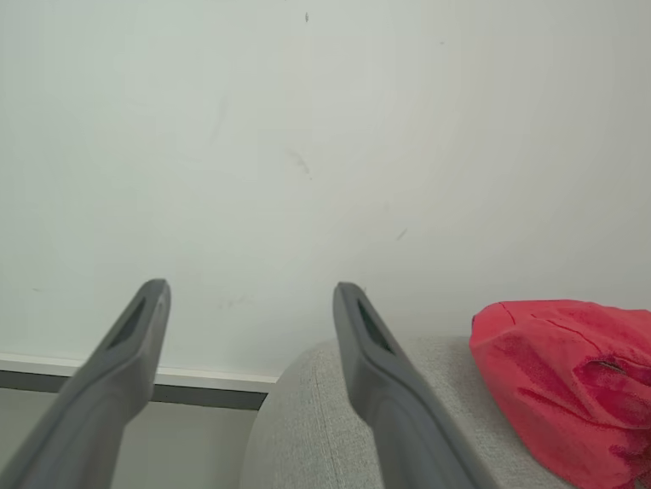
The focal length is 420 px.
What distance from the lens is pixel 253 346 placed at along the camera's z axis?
0.655 meters

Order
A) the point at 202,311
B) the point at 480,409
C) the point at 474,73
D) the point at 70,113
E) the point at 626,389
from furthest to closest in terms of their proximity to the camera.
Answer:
1. the point at 202,311
2. the point at 474,73
3. the point at 70,113
4. the point at 480,409
5. the point at 626,389

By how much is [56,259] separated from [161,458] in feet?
1.078

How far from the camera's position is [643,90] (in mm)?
580

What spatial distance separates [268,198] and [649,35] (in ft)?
1.623

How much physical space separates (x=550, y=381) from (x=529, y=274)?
451 millimetres

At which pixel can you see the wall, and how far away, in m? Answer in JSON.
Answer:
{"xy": [224, 96], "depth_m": 0.495}

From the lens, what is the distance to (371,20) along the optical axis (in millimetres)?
494

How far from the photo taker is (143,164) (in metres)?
0.508

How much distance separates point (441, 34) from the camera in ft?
1.682

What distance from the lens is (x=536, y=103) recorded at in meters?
0.565

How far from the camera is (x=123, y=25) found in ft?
1.462

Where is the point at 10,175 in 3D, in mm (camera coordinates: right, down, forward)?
(-403, -91, 481)

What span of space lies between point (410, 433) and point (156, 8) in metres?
0.516

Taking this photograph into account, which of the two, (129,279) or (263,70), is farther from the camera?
(129,279)

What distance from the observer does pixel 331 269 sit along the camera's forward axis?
616mm

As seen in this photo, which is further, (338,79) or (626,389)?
(338,79)

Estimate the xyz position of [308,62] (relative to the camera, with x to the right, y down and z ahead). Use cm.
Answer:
(-2.1, -21.1, 49.9)
